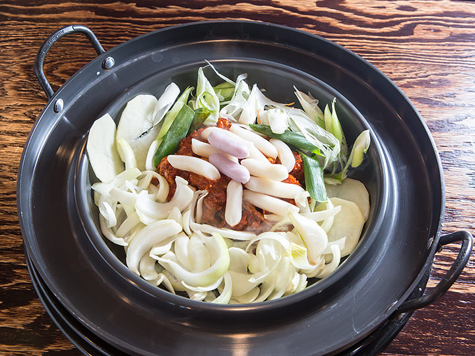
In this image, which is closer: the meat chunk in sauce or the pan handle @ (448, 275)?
the pan handle

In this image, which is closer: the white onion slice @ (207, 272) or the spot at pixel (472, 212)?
the white onion slice @ (207, 272)

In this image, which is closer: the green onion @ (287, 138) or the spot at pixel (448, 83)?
the green onion @ (287, 138)

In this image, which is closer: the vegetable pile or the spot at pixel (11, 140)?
the vegetable pile

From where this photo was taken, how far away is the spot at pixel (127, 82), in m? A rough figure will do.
0.72 m

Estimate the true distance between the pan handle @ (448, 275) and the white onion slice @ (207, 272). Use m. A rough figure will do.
0.21 m

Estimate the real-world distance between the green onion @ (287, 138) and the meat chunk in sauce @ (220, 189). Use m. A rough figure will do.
0.09 m

